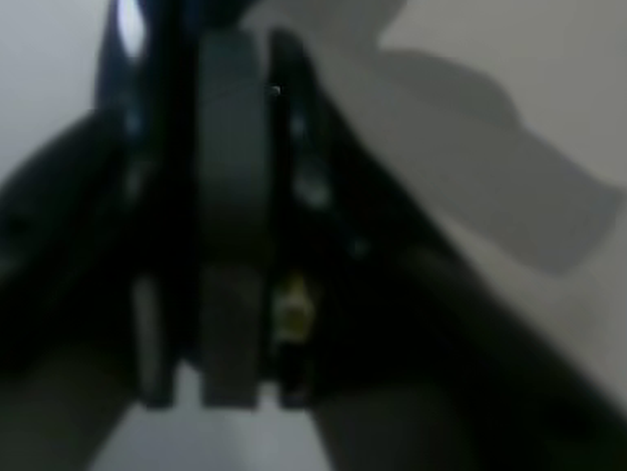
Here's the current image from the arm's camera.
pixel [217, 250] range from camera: 4 inches
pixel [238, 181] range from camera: 4 inches
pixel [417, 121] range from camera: 6 inches
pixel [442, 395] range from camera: 3 inches
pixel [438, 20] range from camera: 6 inches
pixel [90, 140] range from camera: 4 inches
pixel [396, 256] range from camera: 3 inches
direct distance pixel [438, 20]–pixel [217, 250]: 3 inches
